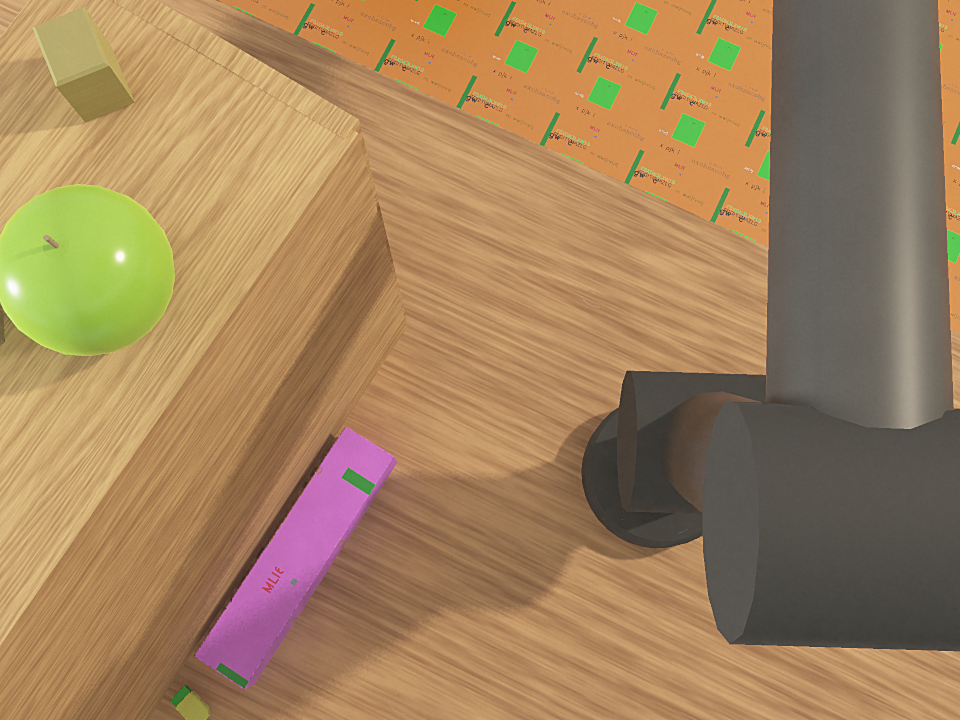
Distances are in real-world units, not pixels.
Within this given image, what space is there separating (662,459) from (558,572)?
247 mm

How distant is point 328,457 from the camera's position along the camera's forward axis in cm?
82.9

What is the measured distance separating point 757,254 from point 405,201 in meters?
0.31

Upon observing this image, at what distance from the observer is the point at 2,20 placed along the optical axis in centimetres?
95.2

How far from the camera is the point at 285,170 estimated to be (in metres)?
0.51

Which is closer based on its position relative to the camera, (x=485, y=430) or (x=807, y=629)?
(x=807, y=629)

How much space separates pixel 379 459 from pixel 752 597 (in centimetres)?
49.7

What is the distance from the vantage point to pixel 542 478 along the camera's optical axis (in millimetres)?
867

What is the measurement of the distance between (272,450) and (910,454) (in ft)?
1.47

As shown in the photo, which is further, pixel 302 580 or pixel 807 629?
pixel 302 580

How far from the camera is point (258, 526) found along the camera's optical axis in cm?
80.0

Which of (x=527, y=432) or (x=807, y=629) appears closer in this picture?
(x=807, y=629)

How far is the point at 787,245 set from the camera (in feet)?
1.39

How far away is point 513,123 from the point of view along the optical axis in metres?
1.86

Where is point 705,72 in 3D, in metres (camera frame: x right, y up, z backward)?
(0.400, 0.510, -1.880)

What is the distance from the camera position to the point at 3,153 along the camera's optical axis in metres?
0.51

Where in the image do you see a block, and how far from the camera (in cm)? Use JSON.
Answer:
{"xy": [83, 64], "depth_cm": 47.9}

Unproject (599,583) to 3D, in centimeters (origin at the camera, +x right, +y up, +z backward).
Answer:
(9.6, -17.9, -84.9)
